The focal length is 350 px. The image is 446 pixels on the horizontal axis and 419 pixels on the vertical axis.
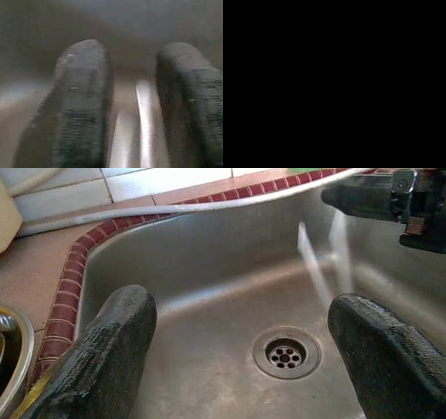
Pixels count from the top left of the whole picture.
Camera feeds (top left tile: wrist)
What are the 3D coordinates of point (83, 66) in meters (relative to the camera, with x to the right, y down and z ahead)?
(-0.007, -0.004, 0.078)

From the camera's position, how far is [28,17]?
11.66 inches

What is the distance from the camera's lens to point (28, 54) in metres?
0.33

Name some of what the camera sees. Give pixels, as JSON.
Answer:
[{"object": "white chopsticks", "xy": [137, 135]}]

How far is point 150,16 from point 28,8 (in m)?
0.11

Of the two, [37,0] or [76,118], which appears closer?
[76,118]

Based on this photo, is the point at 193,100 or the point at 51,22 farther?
the point at 51,22

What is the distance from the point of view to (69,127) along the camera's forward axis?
0.202ft

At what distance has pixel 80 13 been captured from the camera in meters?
0.28

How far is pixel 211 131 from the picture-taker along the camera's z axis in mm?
62

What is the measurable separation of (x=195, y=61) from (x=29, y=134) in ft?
0.13

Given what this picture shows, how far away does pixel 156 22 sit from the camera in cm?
26.7

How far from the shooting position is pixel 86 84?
0.236ft

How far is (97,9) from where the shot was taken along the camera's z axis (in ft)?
0.89

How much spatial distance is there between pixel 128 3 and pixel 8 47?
131 mm

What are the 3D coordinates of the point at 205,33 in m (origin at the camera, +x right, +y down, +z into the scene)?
(0.072, -0.039, 0.263)

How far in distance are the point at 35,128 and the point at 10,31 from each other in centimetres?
26.5
